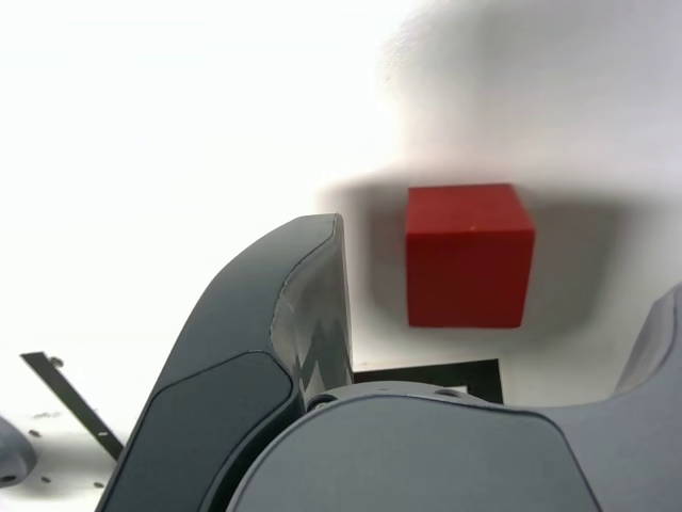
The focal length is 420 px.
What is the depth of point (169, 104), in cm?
16.4
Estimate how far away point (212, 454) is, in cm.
6.0
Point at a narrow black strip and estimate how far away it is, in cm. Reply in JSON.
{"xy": [69, 400], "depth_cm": 28.5}
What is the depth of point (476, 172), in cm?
16.0
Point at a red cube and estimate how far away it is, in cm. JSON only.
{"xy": [470, 253], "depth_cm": 13.0}
